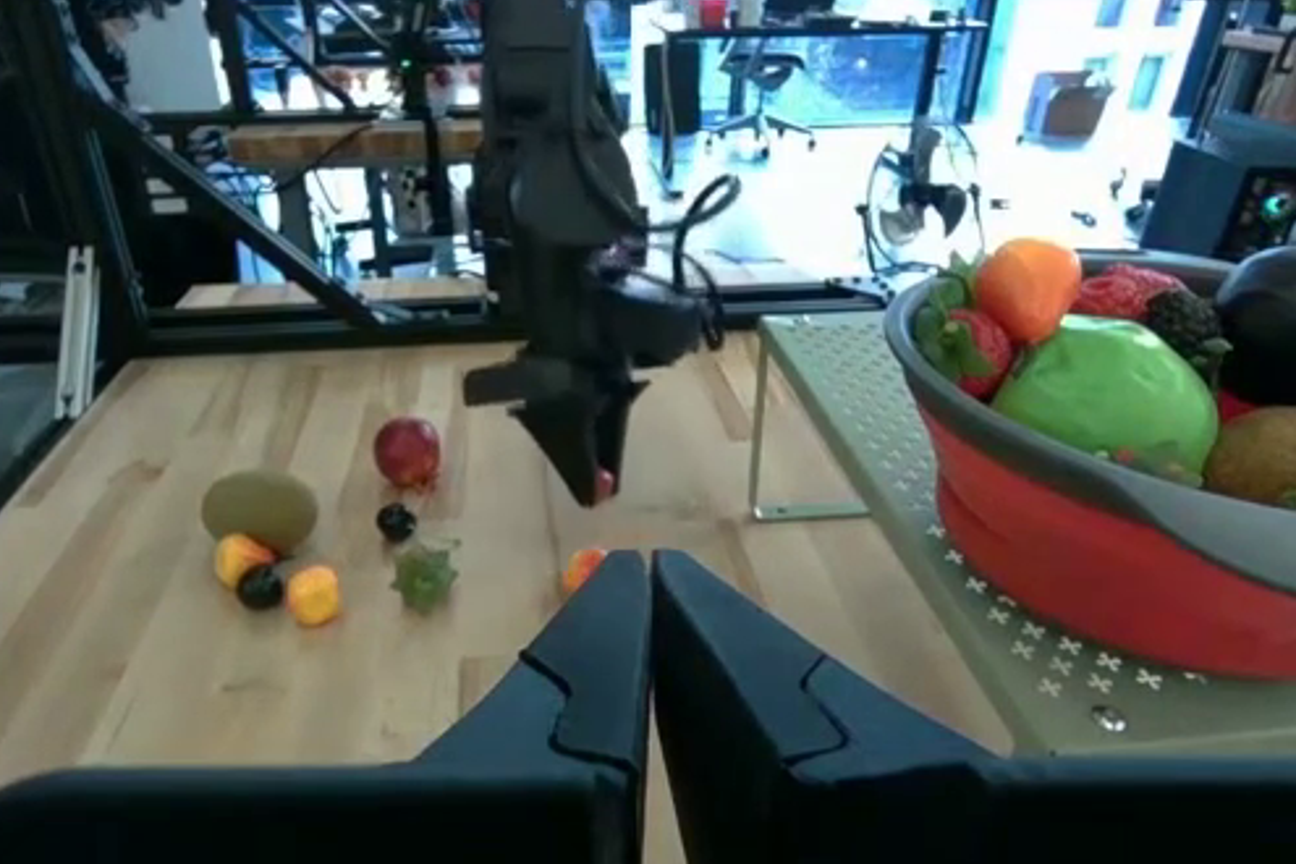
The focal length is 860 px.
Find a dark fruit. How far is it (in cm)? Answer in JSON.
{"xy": [260, 590], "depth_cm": 47.8}
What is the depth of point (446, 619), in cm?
47.9
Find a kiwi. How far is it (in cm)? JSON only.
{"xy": [260, 504], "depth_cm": 51.1}
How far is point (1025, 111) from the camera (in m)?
3.54
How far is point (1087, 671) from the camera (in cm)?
25.7
